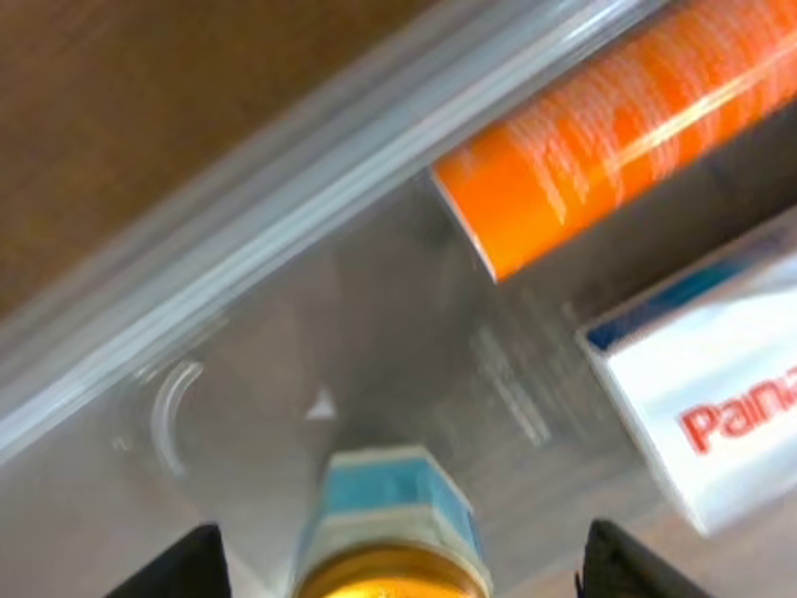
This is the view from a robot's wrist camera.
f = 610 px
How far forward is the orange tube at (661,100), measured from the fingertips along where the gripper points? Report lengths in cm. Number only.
5.3
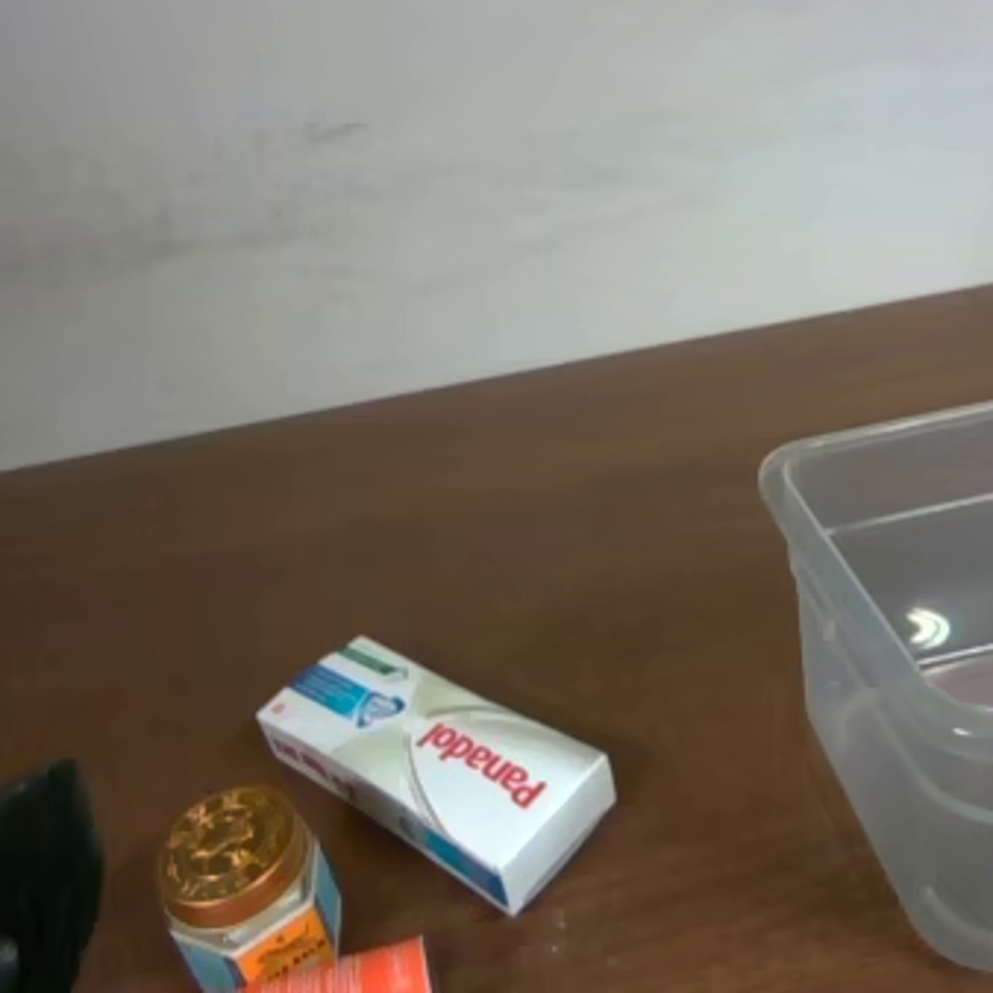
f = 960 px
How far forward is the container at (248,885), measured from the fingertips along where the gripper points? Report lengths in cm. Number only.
9.8
